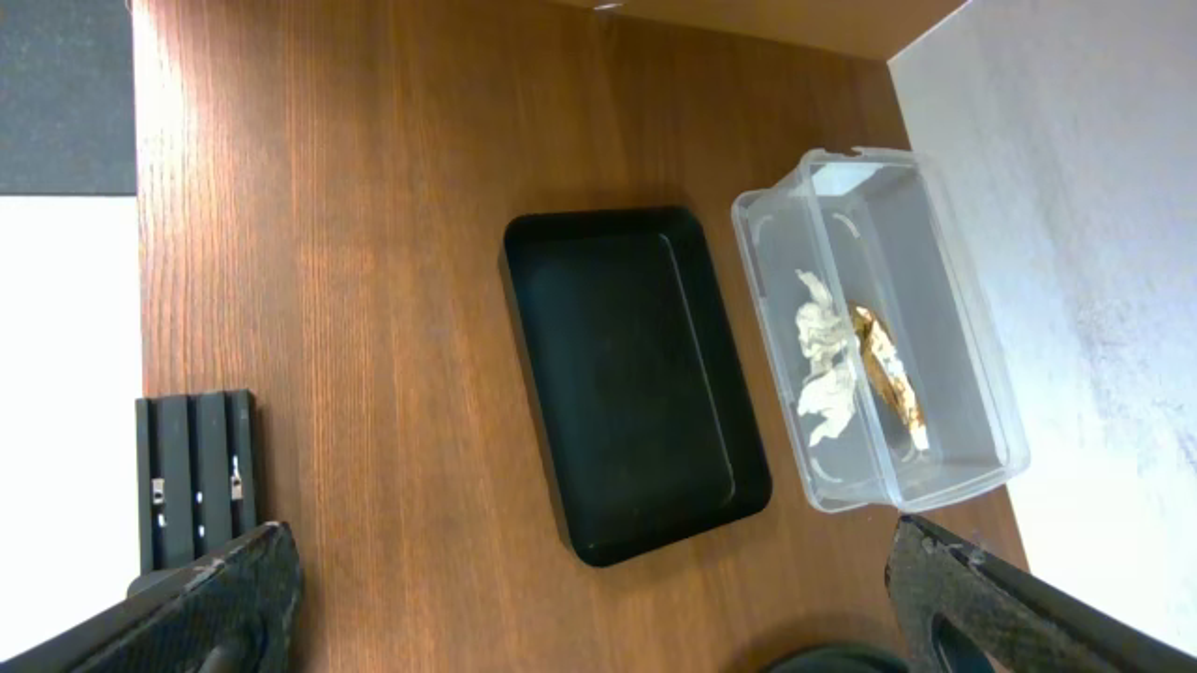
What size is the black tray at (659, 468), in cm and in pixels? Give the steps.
Actual span ≈ 28.4 cm
Opposite edges: (591, 214), (676, 540)
Span in pixels = sqrt((676 - 591)^2 + (540 - 214)^2) = 337 px
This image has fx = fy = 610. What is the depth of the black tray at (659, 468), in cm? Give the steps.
Distance = focal length * actual span / span in pixels = 610 * 28.4 / 337 = 51.4 cm
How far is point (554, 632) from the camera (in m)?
0.45
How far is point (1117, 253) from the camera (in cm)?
58.7
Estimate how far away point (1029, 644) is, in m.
0.07
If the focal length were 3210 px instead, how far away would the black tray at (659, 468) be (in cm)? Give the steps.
Distance = focal length * actual span / span in pixels = 3210 * 28.4 / 337 = 270.5 cm
